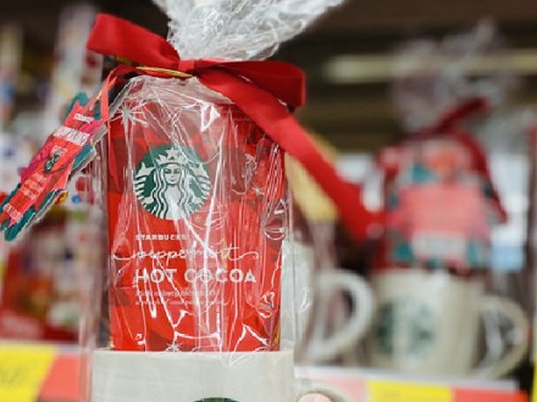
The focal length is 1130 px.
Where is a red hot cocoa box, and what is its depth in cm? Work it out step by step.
Location: (193, 221)
Edges: (178, 81), (206, 351)
Size in the image = sqrt((206 - 178)^2 + (351 - 81)^2) = 271 px
Real size ≈ 12.3 cm
Distance from the camera = focal length * real size / size in the image = 1130 * 12.3 / 271 = 51.3 cm
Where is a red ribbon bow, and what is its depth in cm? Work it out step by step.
Location: (248, 96)
Edges: (104, 14), (381, 216)
Size in the image = sqrt((381 - 104)^2 + (216 - 14)^2) = 343 px
Real size ≈ 16.2 cm
Distance from the camera = focal length * real size / size in the image = 1130 * 16.2 / 343 = 53.4 cm
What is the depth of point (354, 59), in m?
1.052
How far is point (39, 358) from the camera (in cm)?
76.4
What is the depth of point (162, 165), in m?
0.511
